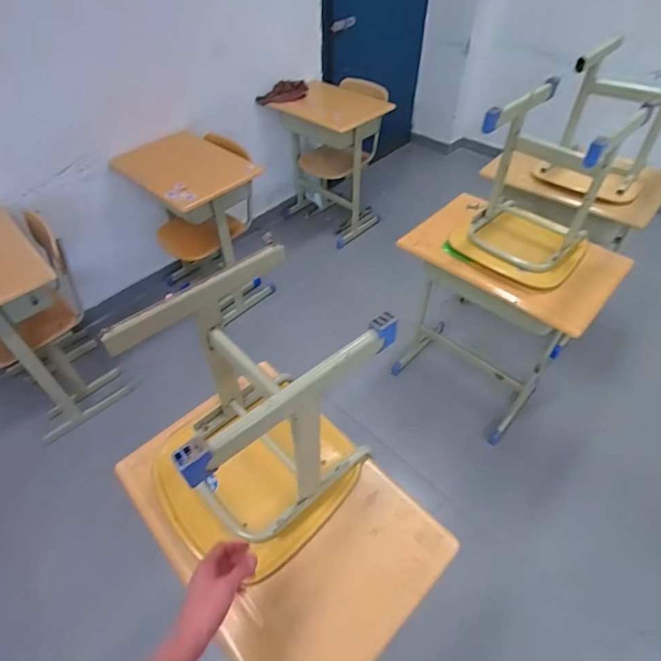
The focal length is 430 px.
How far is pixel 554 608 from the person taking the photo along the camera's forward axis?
64.56 inches

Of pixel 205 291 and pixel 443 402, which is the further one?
pixel 443 402

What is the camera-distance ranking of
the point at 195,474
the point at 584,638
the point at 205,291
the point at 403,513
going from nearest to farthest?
the point at 195,474
the point at 205,291
the point at 403,513
the point at 584,638

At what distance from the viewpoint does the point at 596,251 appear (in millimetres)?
1430

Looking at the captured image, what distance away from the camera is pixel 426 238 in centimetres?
145.0

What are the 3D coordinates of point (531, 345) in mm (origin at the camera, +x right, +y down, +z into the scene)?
(875, 65, 1931)

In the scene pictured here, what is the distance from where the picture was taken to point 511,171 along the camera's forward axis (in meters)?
1.79

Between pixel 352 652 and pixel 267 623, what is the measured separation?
14.7 cm

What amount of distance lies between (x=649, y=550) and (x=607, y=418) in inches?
19.24

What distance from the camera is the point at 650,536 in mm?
1680

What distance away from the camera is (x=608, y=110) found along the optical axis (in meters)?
1.60

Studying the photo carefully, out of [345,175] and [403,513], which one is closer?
[403,513]

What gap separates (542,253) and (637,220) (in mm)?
554

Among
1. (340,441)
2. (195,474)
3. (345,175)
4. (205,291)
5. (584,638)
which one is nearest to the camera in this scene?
(195,474)

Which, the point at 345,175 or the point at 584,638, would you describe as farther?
the point at 345,175

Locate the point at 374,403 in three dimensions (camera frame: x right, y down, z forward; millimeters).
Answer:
(199, 330, 1990)

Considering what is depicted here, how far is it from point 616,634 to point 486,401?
88.4cm

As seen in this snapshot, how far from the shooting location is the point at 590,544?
1.72 metres

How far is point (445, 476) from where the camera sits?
1.90 metres

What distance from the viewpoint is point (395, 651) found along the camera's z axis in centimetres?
146.7

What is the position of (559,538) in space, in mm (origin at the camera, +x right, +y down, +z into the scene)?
(892, 808, 1760)

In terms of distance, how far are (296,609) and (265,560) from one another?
0.09m

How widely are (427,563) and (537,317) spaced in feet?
2.47
